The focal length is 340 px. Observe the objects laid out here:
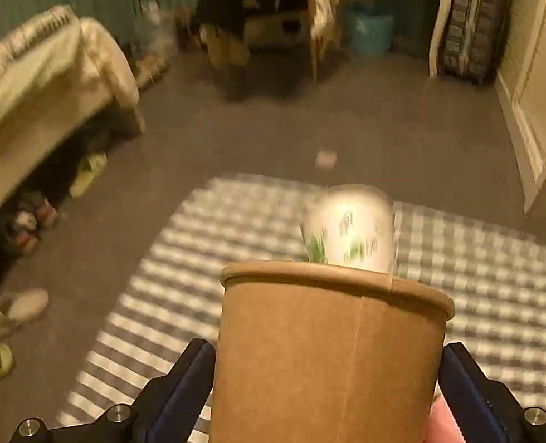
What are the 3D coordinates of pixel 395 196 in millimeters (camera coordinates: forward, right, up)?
(1046, 388, 83)

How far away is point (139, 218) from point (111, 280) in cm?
24.2

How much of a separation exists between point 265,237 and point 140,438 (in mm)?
237

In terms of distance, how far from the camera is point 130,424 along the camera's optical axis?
2.61 inches

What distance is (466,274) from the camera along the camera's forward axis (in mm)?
245

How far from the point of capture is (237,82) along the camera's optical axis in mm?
1774

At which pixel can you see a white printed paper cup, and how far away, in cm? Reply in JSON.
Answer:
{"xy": [351, 233], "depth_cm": 21.0}

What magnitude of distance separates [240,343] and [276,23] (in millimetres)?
2158

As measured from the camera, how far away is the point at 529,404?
161 millimetres

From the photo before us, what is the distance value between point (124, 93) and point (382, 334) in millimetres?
1466

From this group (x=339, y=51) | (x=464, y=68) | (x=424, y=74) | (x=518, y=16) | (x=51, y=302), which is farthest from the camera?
(x=339, y=51)

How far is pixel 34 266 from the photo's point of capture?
0.992 m

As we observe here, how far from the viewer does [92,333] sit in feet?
2.622

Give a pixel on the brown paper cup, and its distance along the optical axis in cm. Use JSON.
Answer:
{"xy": [328, 414], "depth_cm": 7.3}

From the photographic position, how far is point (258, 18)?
1365mm

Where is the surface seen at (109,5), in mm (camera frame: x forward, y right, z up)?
(2457, -1588, 1995)

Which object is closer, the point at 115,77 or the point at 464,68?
the point at 115,77

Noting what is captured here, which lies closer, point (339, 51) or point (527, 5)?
point (527, 5)

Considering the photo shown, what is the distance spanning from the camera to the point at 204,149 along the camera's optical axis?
1.329 meters
